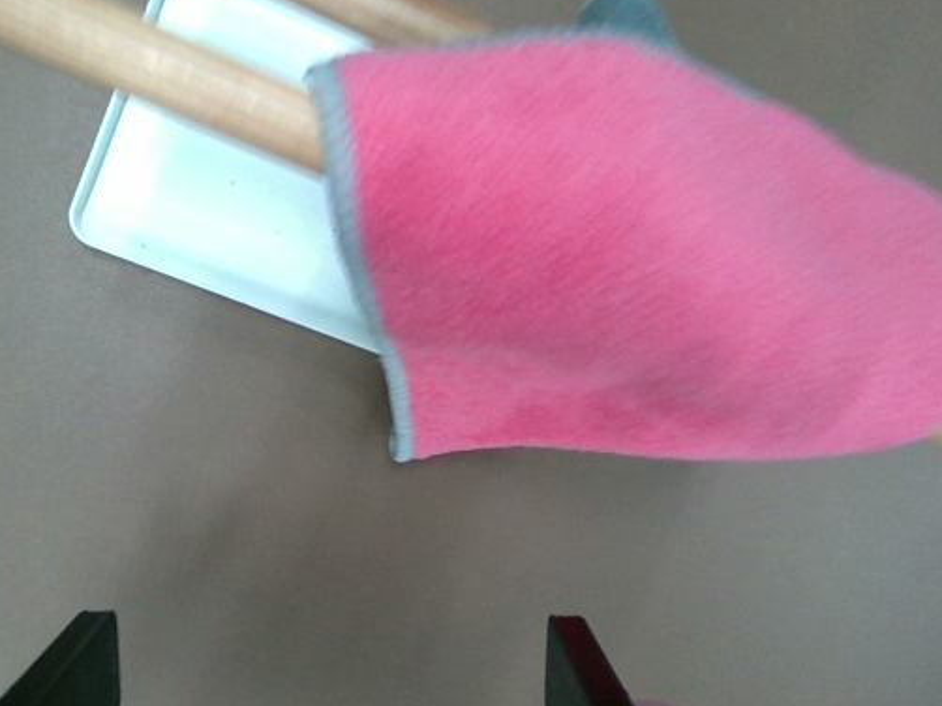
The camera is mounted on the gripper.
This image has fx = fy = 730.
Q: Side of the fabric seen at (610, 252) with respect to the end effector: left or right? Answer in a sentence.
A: To bring the tool in line with the fabric, nudge it right.
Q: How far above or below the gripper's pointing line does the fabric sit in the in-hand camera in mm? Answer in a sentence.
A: Seen from the wrist camera, the fabric sits off the gripper axis vertically, at 84 mm up.
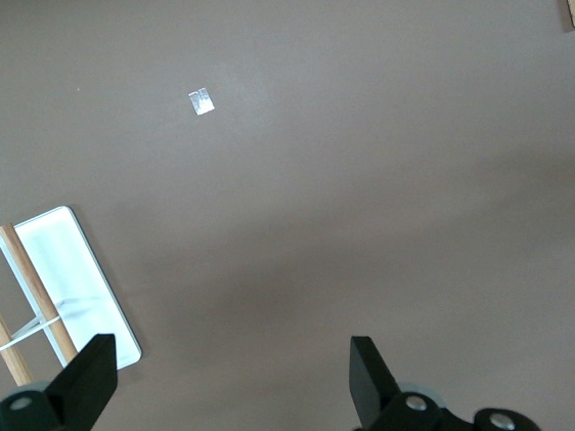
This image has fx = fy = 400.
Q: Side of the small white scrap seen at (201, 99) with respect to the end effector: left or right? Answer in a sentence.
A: To bring the tool in line with the small white scrap seen at (201, 99), nudge it left.
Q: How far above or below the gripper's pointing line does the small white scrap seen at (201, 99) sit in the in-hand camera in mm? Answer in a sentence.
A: Seen from the wrist camera, the small white scrap seen at (201, 99) sits off the gripper axis vertically, at 154 mm up.
